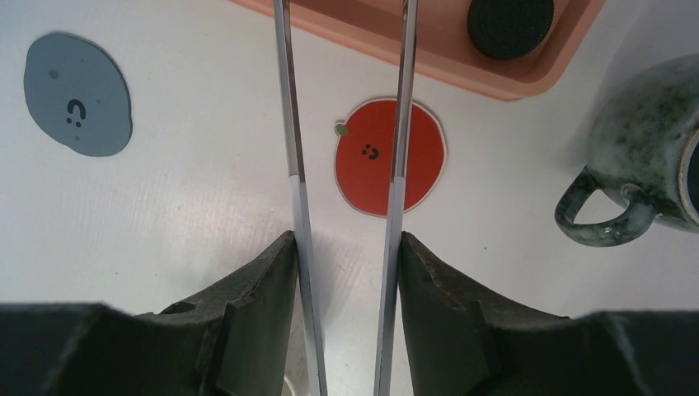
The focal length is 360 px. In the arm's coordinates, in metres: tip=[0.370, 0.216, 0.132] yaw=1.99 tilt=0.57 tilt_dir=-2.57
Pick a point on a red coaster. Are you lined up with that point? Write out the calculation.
Red coaster: at (365, 142)
Where the gripper would land: (364, 167)
Gap right in the image ≈ 0.000 m
Gap up in the image ≈ 0.019 m
Image right, in the arm's axes = (cos(yaw), sin(yaw)) = (cos(1.99), sin(1.99)) = (-0.407, 0.913)
Image up, in the arm's axes = (-sin(yaw), cos(yaw)) = (-0.913, -0.407)
Move = gap right · image right + gap up · image up = 0.000 · (-0.407, 0.913) + 0.019 · (-0.913, -0.407) = (-0.017, -0.008) m
Target = tip + move = (0.370, 0.216) + (-0.017, -0.008) = (0.353, 0.208) m
Length of the move = √((-0.017)² + (-0.008)²) = 0.019 m
Lined up (within 0.02 m)? 0.019 < 0.02, so yes
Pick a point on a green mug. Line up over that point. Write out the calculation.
Green mug: at (641, 168)
Where the gripper would land: (364, 167)
Gap right in the image ≈ 0.146 m
Gap up in the image ≈ 0.021 m
Image right, in the arm's axes = (cos(yaw), sin(yaw)) = (cos(1.99), sin(1.99)) = (-0.407, 0.913)
Image up, in the arm's axes = (-sin(yaw), cos(yaw)) = (-0.913, -0.407)
Move = gap right · image right + gap up · image up = 0.146 · (-0.407, 0.913) + 0.021 · (-0.913, -0.407) = (-0.079, 0.125) m
Target = tip + move = (0.370, 0.216) + (-0.079, 0.125) = (0.291, 0.341) m
Length of the move = √((-0.079)² + 0.125²) = 0.148 m
Lined up to begin with (within 0.02 m)? 0.148 ≥ 0.02, so no
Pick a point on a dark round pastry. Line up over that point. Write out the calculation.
Dark round pastry: at (508, 22)
Where the gripper would land: (364, 167)
Gap right in the image ≈ 0.082 m
Gap up in the image ≈ 0.095 m
Image right, in the arm's axes = (cos(yaw), sin(yaw)) = (cos(1.99), sin(1.99)) = (-0.407, 0.913)
Image up, in the arm's axes = (-sin(yaw), cos(yaw)) = (-0.913, -0.407)
Move = gap right · image right + gap up · image up = 0.082 · (-0.407, 0.913) + 0.095 · (-0.913, -0.407) = (-0.120, 0.036) m
Target = tip + move = (0.370, 0.216) + (-0.120, 0.036) = (0.250, 0.252) m
Length of the move = √((-0.120)² + 0.036²) = 0.125 m
Lined up to begin with (within 0.02 m)? 0.125 ≥ 0.02, so no
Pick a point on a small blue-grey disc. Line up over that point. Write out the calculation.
Small blue-grey disc: at (76, 91)
Where the gripper would land: (364, 167)
Gap right in the image ≈ -0.217 m
Gap up in the image ≈ 0.053 m
Image right, in the arm's axes = (cos(yaw), sin(yaw)) = (cos(1.99), sin(1.99)) = (-0.407, 0.913)
Image up, in the arm's axes = (-sin(yaw), cos(yaw)) = (-0.913, -0.407)
Move = gap right · image right + gap up · image up = -0.217 · (-0.407, 0.913) + 0.053 · (-0.913, -0.407) = (0.040, -0.220) m
Target = tip + move = (0.370, 0.216) + (0.040, -0.220) = (0.410, -0.004) m
Length of the move = √(0.040² + (-0.220)²) = 0.224 m
Lined up to begin with (within 0.02 m)? 0.224 ≥ 0.02, so no
